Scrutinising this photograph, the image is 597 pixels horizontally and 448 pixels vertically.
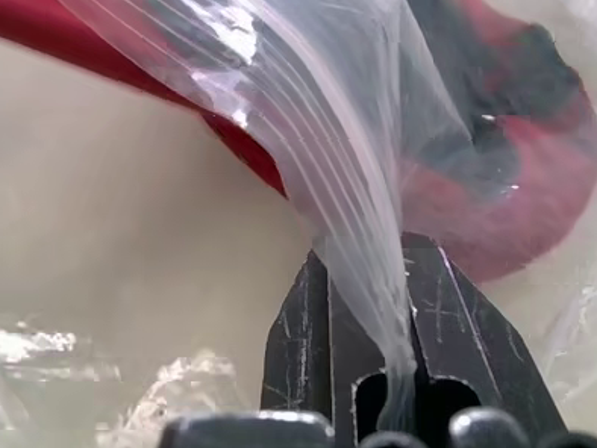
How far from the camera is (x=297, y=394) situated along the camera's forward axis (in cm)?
6.2

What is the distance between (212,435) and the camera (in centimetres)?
5.1

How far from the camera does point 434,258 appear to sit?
78 millimetres

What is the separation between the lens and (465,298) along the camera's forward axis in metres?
0.072

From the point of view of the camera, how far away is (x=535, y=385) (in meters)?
0.063

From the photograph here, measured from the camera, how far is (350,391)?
0.061 metres

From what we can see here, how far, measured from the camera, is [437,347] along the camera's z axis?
6.5 cm

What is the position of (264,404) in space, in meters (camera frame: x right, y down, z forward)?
(-0.003, 0.019, 0.063)

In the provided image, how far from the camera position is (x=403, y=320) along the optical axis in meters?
0.069

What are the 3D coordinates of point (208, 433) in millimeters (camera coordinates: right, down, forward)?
(-8, 18, 51)

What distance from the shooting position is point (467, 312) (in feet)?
0.231
